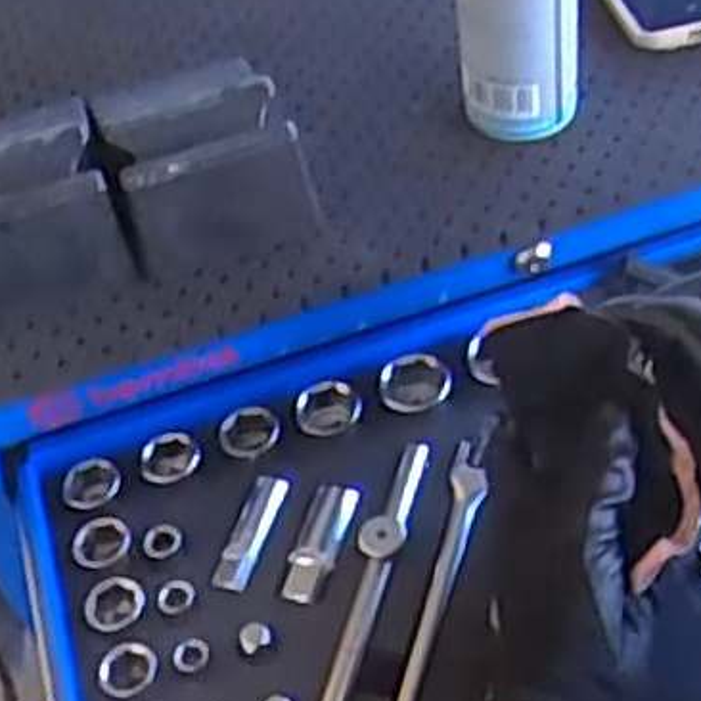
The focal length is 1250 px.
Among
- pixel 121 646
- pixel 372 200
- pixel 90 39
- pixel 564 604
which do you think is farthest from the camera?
pixel 90 39

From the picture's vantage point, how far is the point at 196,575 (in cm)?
63.5

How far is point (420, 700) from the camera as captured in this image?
57.8 cm

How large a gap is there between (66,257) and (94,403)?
0.07 m

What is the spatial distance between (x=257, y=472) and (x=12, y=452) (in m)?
0.13

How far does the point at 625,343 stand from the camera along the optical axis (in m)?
0.56

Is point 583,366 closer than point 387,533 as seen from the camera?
Yes

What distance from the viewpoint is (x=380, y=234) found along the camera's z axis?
2.174ft

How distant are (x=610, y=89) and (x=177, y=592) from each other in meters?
0.37

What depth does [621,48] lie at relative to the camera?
735 mm

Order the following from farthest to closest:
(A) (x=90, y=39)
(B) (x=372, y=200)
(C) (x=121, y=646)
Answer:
(A) (x=90, y=39), (B) (x=372, y=200), (C) (x=121, y=646)

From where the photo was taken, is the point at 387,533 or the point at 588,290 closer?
the point at 387,533

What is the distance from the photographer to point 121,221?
0.63m

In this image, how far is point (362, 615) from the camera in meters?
0.61

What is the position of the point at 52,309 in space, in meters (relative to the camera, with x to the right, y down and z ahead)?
(-0.150, -0.021, 0.646)

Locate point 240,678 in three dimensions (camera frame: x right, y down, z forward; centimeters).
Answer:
(-5.0, 15.1, 58.9)

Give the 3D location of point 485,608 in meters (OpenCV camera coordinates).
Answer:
(0.064, 0.122, 0.598)

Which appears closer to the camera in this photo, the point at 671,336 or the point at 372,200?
the point at 671,336

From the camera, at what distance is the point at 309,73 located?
2.503 feet

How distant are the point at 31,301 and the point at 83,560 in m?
0.13

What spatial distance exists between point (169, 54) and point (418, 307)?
0.814ft

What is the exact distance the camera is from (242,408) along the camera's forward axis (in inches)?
27.11

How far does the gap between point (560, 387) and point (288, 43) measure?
33.3cm
